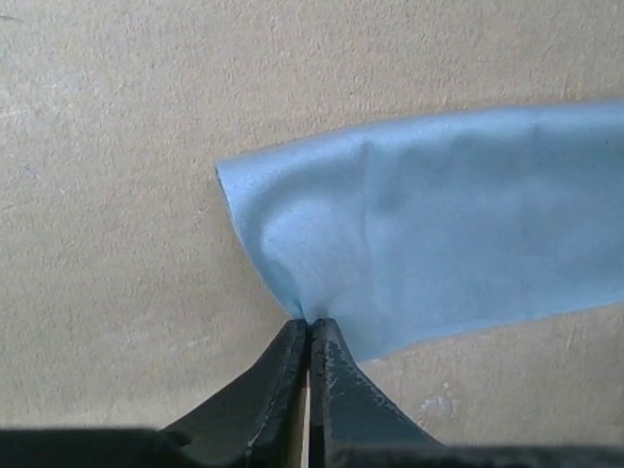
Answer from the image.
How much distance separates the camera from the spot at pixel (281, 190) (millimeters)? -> 152 mm
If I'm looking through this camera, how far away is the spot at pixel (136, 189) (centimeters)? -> 15.5 cm
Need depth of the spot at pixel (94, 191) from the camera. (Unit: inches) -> 6.1 in
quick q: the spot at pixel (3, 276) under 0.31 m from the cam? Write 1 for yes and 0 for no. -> 1
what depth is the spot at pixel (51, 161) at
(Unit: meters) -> 0.151 m
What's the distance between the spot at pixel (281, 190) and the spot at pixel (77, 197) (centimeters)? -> 5.5 cm
